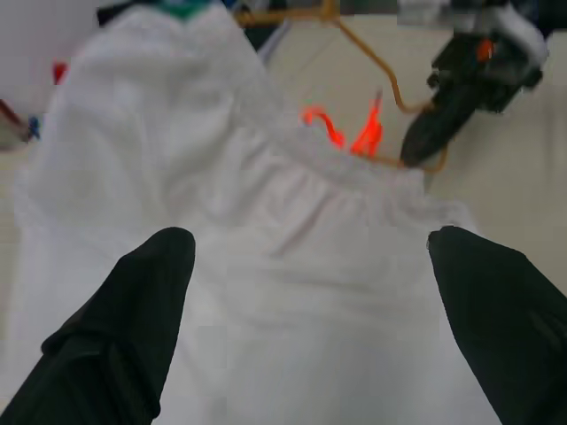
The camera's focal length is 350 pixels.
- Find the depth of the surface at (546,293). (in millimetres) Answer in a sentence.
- From the viewpoint of this photo, the surface at (546,293) is 65 millimetres away.
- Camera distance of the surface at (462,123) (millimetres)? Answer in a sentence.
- The range from the camera to the surface at (462,123) is 265 millimetres.
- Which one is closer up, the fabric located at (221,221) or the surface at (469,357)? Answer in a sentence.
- Of the surface at (469,357) and the fabric located at (221,221), the one nearer the lens is the surface at (469,357).
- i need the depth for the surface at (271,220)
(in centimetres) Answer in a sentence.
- The surface at (271,220) lies at roughly 30.0 centimetres from the camera.
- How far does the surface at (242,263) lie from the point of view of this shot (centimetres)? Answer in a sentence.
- The camera is separated from the surface at (242,263) by 27.6 centimetres.
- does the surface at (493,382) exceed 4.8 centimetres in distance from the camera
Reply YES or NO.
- YES.
